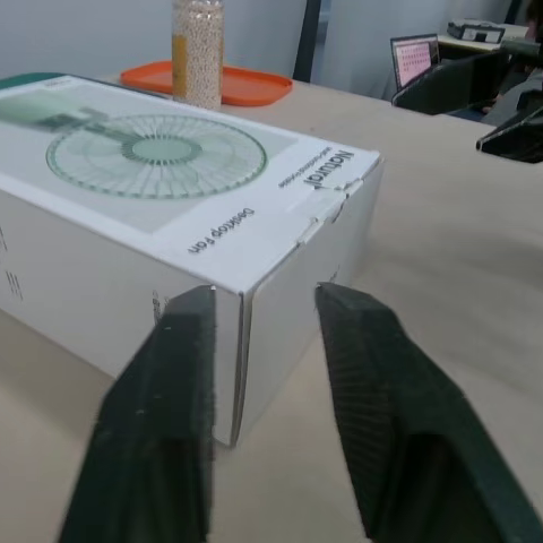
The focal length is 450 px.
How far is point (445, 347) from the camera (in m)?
0.242
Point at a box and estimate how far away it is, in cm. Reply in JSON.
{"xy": [78, 200], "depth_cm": 17.6}
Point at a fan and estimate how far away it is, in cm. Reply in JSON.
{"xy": [151, 157], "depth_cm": 21.5}
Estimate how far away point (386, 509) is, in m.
0.066
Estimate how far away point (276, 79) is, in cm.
70.0
